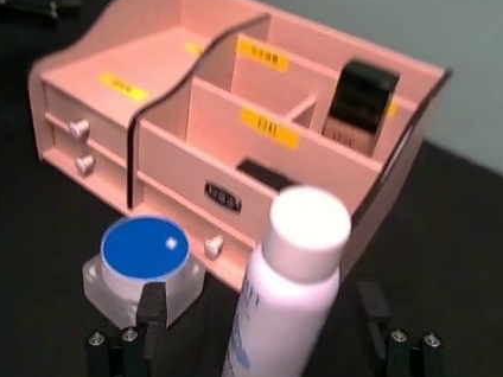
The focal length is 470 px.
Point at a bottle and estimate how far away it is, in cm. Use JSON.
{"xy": [282, 301], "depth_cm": 20.2}
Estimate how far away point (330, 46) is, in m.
0.41
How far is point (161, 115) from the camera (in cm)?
35.1
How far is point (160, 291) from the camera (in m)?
0.15
